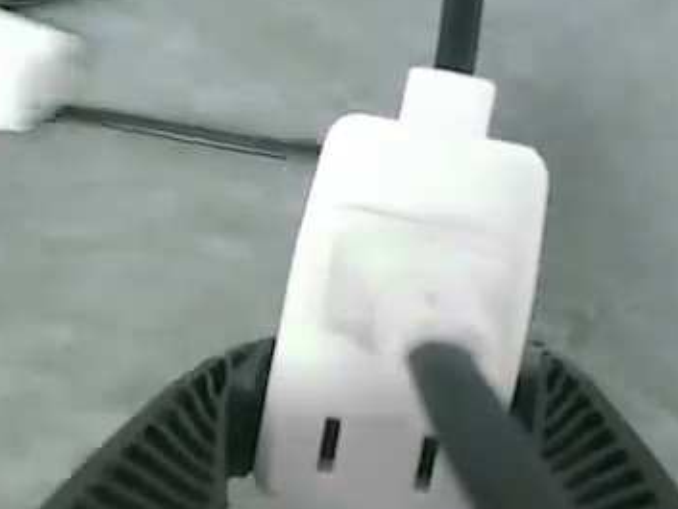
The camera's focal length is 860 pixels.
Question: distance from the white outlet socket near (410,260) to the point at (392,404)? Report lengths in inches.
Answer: 0.7

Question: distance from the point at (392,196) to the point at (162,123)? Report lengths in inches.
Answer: 6.2

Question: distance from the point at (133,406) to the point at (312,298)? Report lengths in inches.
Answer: 5.4

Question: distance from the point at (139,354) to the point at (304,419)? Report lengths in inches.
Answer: 5.3

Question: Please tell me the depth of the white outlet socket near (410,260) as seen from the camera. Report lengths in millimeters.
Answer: 112

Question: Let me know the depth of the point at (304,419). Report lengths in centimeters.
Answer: 11.5

